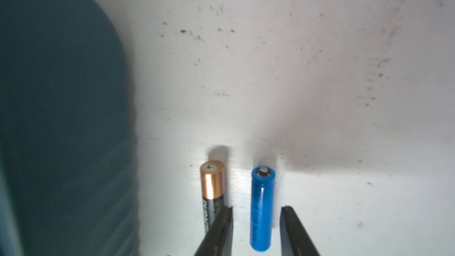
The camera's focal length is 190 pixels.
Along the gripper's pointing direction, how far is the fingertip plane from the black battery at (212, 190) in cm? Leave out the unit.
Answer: 1.2
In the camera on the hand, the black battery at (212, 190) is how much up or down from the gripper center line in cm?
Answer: up by 0.5
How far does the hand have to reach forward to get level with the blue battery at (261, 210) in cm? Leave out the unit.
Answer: 0.9
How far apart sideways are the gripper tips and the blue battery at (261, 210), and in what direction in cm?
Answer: right by 0.5
